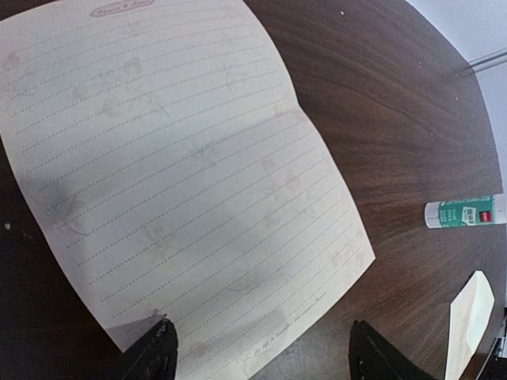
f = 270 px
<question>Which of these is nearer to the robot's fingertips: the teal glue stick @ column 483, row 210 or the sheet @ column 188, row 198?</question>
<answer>sheet</answer>
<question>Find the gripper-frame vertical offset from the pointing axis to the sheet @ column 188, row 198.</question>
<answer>up: 4.2 cm</answer>
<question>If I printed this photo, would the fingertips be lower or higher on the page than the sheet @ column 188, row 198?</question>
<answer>lower</answer>
